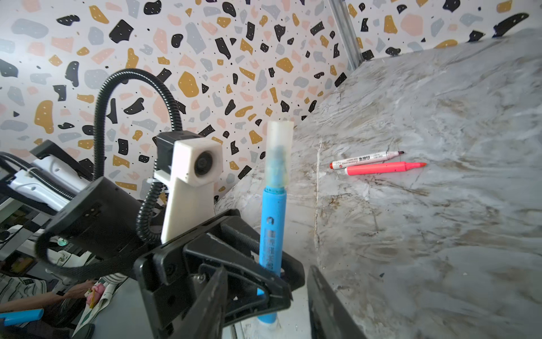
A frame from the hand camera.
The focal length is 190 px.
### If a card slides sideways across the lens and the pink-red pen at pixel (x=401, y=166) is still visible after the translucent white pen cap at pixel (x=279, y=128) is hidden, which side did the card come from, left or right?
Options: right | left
left

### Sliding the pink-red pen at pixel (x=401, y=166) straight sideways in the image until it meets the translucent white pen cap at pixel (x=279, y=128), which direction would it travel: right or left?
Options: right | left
left

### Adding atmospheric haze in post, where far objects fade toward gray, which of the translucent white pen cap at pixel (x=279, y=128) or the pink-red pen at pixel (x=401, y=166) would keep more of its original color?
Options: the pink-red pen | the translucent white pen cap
the translucent white pen cap

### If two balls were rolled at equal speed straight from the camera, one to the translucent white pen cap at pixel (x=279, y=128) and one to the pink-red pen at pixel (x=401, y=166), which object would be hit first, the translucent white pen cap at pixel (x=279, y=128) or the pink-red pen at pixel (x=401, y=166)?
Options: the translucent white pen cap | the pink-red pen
the translucent white pen cap

